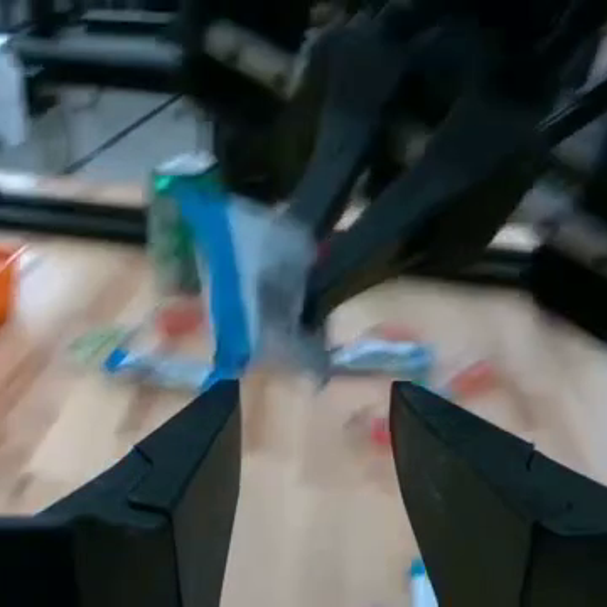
Question: what sideways move puts the gripper in line with the green can at pixel x=189, y=167 (metres)? Answer in JSON. Positive means right.
Answer: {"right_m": -0.083}

Question: Along the gripper's pointing direction, how far is the fingertip plane from the green can at pixel x=189, y=167 (metres)? Answer in JSON.
Answer: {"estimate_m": 0.411}

